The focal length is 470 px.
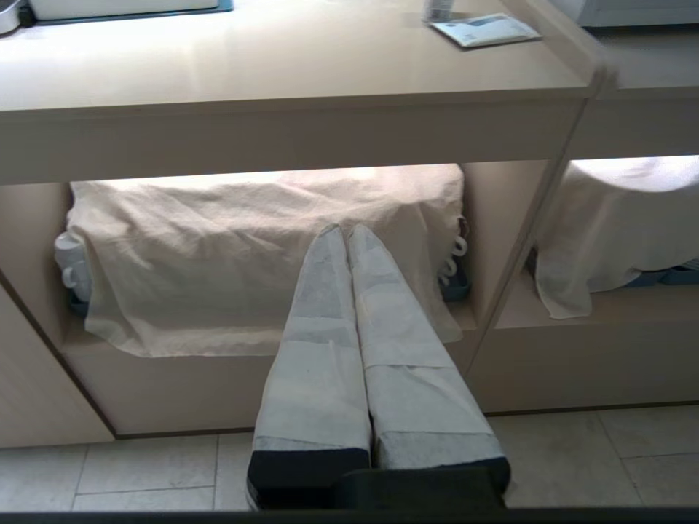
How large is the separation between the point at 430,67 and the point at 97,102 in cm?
39.9

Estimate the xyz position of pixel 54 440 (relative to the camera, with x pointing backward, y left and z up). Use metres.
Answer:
(-1.052, 0.700, -0.425)

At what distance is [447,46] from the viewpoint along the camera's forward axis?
2.108 feet

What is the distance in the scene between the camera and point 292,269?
0.851m

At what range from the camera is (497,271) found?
0.842 meters

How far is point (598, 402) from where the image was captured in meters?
1.231

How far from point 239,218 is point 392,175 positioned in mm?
296

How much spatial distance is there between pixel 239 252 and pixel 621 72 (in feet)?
2.019

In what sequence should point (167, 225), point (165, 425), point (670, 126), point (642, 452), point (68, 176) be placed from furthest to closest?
point (642, 452)
point (165, 425)
point (167, 225)
point (670, 126)
point (68, 176)

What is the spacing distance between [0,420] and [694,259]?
59.19 inches

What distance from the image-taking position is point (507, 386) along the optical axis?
3.676ft

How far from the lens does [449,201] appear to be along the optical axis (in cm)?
87.9

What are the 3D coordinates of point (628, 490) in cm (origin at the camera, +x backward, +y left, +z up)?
(-114.7, -64.0, -53.1)

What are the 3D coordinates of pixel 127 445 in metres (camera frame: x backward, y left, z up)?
(-1.112, 0.550, -0.452)

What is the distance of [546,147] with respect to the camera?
0.638 metres

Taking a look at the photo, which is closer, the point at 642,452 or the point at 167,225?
the point at 167,225

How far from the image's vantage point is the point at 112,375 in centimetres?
90.8

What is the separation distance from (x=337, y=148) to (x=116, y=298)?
0.537 meters

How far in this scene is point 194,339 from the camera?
34.31 inches

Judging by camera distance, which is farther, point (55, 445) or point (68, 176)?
point (55, 445)

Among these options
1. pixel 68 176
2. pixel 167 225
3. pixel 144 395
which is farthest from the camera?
pixel 144 395

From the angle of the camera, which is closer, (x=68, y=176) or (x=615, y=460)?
(x=68, y=176)

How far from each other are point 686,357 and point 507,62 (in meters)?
0.866
